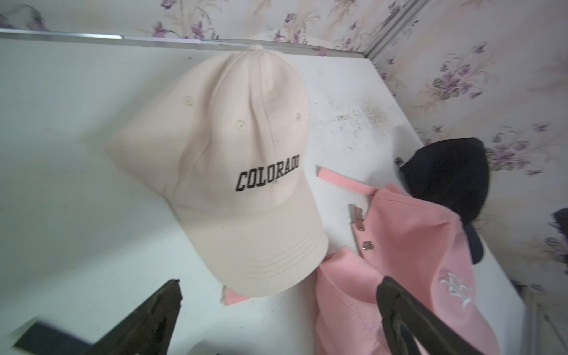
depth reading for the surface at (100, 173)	18.5cm
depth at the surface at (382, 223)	31.8cm
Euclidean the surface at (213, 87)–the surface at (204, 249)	14.6cm
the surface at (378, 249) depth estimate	30.2cm
